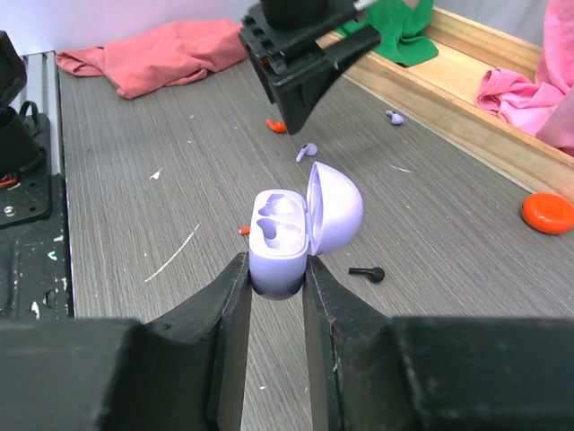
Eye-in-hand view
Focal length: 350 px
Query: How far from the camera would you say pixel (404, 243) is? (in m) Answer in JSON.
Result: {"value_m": 0.353}
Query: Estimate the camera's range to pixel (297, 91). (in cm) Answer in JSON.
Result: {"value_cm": 31.2}
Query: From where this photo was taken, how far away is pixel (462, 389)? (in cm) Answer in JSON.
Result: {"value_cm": 3.0}
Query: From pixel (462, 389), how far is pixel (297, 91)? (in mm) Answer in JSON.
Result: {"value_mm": 310}
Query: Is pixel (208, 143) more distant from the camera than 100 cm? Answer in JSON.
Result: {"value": false}
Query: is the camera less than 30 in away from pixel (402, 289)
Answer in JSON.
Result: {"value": true}
